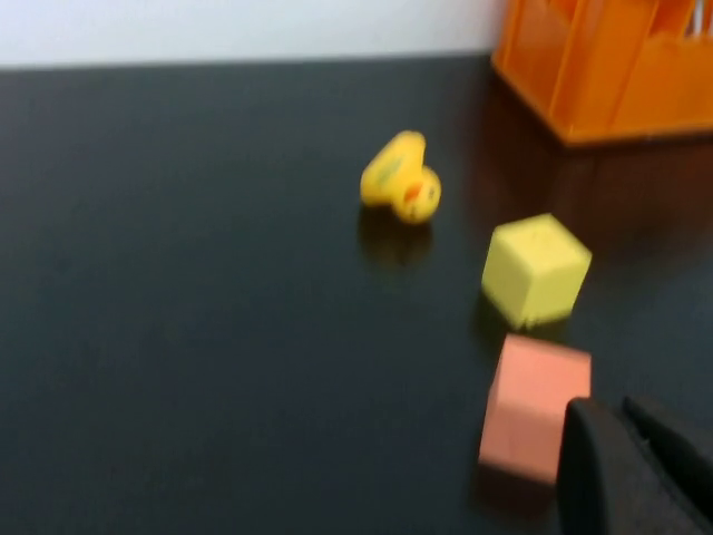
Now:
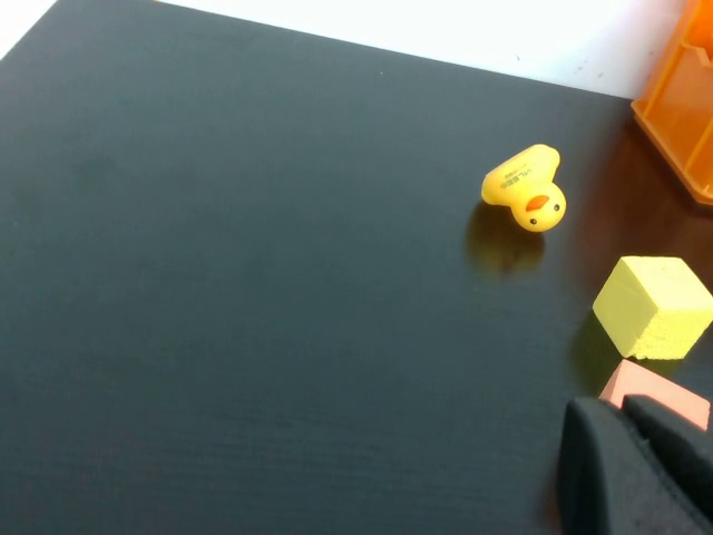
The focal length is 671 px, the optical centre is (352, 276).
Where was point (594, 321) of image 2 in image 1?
[485, 296]
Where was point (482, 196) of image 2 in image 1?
[362, 199]
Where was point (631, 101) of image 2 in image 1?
[490, 54]
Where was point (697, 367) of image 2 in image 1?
[588, 311]
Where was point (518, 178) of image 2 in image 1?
[391, 172]
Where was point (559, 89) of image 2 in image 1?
[422, 57]
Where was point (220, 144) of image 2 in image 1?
[96, 210]
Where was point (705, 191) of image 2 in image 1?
[571, 131]
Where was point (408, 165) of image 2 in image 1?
[288, 180]
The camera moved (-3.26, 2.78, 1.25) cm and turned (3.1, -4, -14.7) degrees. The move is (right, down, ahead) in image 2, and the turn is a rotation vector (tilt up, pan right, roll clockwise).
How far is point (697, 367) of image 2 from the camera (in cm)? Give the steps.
Match in image 1: (588, 311)
Lens distortion: small
Without the rotation = (588, 311) rotated by (-3.1, 4, 14.7) degrees = (621, 416)
Shift in x = 621 - 697 = -76 px
Pixels from centre = 621 - 352 = 269 px
Depth = (focal length * move right - pixels from centre * move ahead) / shift = (671 * (-3.26) - 269 * 1.25) / (-76) = (-2187.46 - 336.25) / (-76) = -2523.71 / (-76) = 33.2 cm
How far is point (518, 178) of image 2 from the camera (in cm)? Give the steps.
Match in image 1: (391, 172)
Lens distortion: small
Without the rotation = (391, 172) rotated by (-3.1, 4, 14.7) degrees = (458, 227)
Shift in x = 458 - 518 = -60 px
Pixels from centre = 458 - 352 = 106 px
Depth = (focal length * move right - pixels from centre * move ahead) / shift = (671 * (-3.26) - 106 * 1.25) / (-60) = (-2187.46 - 132.5) / (-60) = -2319.96 / (-60) = 38.7 cm
